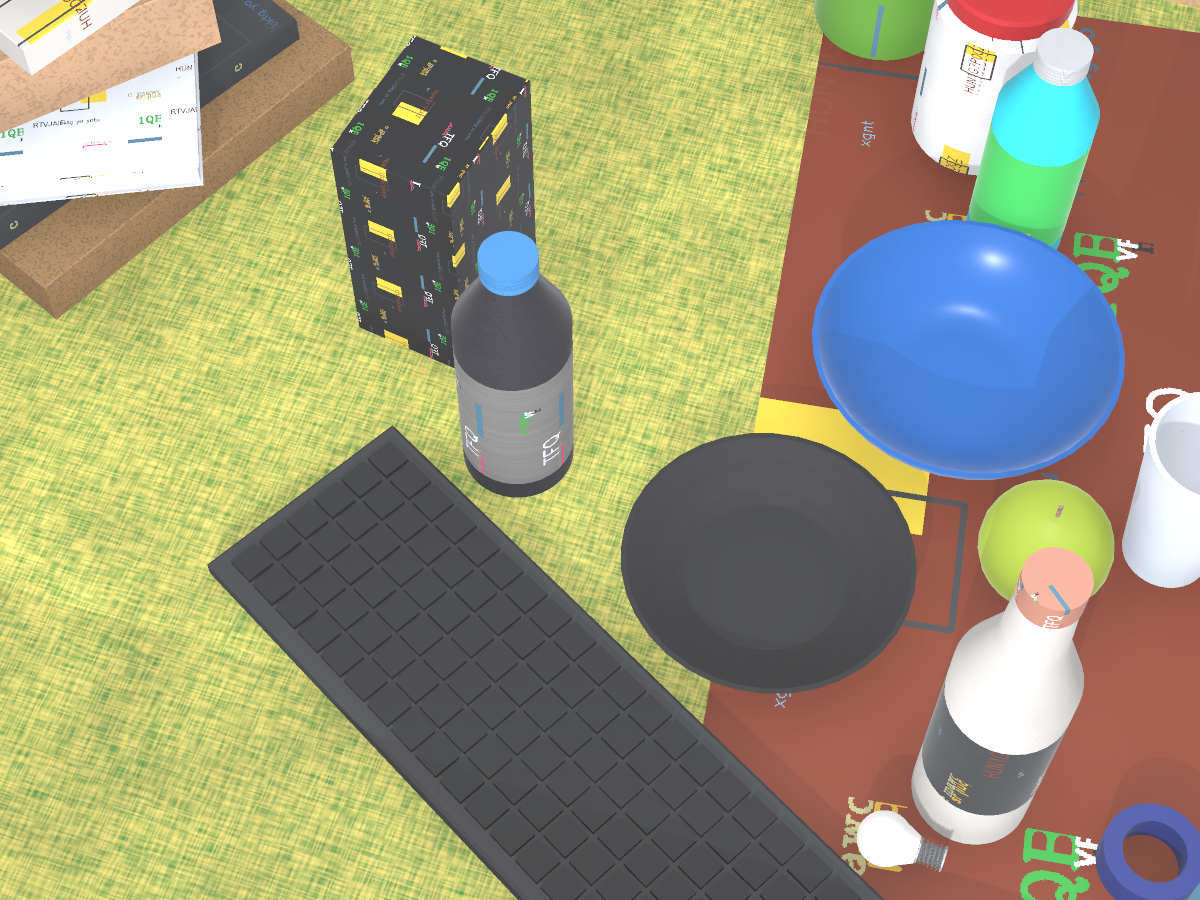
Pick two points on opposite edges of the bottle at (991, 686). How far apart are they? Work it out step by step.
Real size ~ 5.8 cm
Opposite edges: (949, 668), (1069, 721)
Size in the image = sqrt((1069 - 949)**2 + (721 - 668)**2) = 131 px
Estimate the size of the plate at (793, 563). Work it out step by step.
Real size ~ 15.7 cm
Opposite edges: (621, 563), (915, 563)
Size in the image = 915 - 621 = 294 px
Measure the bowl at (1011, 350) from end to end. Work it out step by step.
Real size ~ 17.3 cm
Opposite edges: (813, 350), (1123, 350)
Size in the image = 1123 - 813 = 310 px
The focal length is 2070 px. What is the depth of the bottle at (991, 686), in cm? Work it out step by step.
Distance = focal length * real size / size in the image = 2070 * 5.8 / 131 = 91.6 cm
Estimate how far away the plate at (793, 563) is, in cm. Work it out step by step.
Distance = focal length * real size / size in the image = 2070 * 15.7 / 294 = 110.5 cm
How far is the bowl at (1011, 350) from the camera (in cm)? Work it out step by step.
Distance = focal length * real size / size in the image = 2070 * 17.3 / 310 = 115.5 cm
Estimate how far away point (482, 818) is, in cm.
103.1
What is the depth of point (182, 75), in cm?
121.8
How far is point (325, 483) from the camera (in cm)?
113.5
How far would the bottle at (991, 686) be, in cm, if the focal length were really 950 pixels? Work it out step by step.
Distance = focal length * real size / size in the image = 950 * 5.8 / 131 = 42.1 cm
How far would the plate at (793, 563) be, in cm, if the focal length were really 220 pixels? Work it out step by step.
Distance = focal length * real size / size in the image = 220 * 15.7 / 294 = 11.7 cm
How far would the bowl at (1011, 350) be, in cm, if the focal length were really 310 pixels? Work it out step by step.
Distance = focal length * real size / size in the image = 310 * 17.3 / 310 = 17.3 cm
